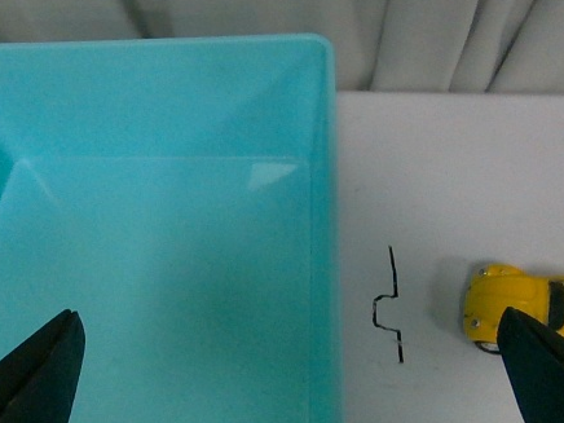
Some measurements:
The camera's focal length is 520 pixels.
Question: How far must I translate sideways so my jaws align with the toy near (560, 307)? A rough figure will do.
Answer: Roughly 15 cm right for the toy near (560, 307).

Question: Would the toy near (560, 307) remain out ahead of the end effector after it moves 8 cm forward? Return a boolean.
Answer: True

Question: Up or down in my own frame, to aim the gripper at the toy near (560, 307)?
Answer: Move down.

